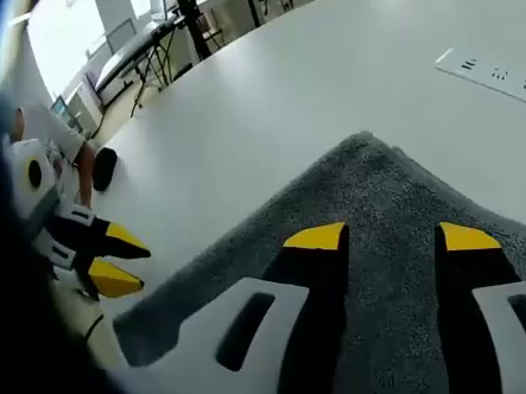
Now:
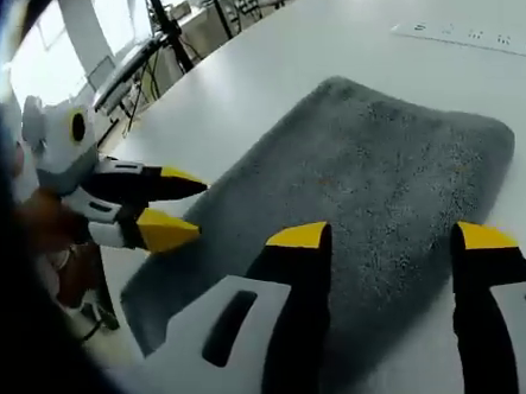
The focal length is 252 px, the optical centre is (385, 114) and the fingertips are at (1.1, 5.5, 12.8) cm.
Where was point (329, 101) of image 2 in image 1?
[357, 168]
